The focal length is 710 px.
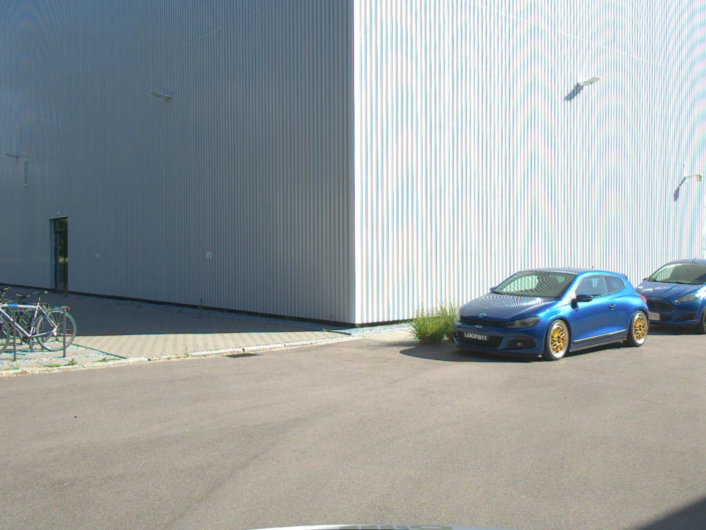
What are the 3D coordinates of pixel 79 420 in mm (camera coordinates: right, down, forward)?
(-2624, 1414, 6853)

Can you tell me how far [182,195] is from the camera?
2083cm

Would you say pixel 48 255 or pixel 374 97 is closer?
pixel 374 97

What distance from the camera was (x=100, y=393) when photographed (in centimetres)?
847

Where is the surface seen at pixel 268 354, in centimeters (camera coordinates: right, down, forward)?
(-145, 145, 1219)

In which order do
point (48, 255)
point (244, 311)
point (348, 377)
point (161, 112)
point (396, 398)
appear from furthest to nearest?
point (48, 255) → point (161, 112) → point (244, 311) → point (348, 377) → point (396, 398)

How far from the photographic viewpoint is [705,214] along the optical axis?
24794 mm

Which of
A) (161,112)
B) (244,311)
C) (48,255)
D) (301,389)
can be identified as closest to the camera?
(301,389)

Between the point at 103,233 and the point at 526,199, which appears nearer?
the point at 526,199

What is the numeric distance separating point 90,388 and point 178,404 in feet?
5.82

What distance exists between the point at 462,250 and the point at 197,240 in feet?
25.1

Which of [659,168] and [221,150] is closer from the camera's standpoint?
[221,150]

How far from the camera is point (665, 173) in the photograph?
23.0 m

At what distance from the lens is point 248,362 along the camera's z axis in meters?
11.0

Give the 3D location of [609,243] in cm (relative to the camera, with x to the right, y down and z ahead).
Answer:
(764, -61, 2119)

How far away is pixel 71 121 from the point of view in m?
28.0

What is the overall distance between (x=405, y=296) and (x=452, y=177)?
3.02 m

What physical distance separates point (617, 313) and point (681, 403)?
4.30 metres

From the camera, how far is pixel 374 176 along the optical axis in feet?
49.4

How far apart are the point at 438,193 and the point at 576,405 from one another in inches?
355

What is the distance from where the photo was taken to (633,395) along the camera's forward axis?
8.56 meters

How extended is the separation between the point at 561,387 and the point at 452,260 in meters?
7.83

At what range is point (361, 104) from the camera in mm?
14812
